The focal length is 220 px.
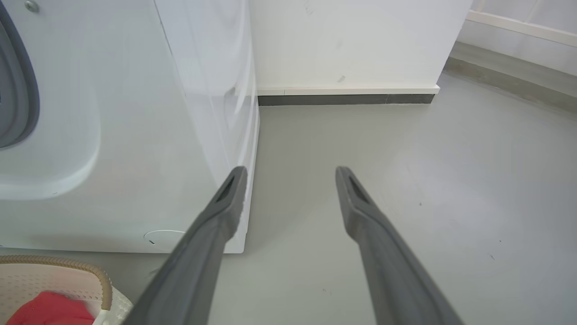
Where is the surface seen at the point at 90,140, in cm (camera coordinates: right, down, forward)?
(-22.5, -2.3, 24.7)

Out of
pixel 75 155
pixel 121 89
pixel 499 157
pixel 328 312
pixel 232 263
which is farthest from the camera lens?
pixel 499 157

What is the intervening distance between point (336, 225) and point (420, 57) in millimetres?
656

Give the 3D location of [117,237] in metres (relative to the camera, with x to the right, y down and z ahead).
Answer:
(-0.309, 0.142, 0.396)

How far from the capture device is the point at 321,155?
27.28 inches

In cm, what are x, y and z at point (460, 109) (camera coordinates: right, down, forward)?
(68.5, -20.1, 85.7)

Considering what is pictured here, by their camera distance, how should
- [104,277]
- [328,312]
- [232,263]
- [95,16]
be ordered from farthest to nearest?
[232,263] > [328,312] > [104,277] > [95,16]

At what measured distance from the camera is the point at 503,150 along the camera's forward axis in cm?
69.4

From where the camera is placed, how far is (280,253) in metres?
0.48

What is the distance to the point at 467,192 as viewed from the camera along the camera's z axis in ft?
1.92

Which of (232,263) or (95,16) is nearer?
(95,16)

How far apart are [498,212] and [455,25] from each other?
22.90 inches

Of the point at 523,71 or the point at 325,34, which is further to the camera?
the point at 523,71

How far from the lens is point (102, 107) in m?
0.20

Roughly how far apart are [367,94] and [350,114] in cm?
10.4

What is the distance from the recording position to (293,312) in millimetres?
403

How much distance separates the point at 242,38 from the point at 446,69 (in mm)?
1101

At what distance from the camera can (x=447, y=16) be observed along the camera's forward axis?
0.66 m

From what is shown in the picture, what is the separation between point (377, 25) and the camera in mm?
685

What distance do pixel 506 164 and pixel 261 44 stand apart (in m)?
0.86

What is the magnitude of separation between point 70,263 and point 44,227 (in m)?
0.12

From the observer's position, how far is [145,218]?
1.127 feet

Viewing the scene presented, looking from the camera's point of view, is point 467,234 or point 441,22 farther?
point 441,22
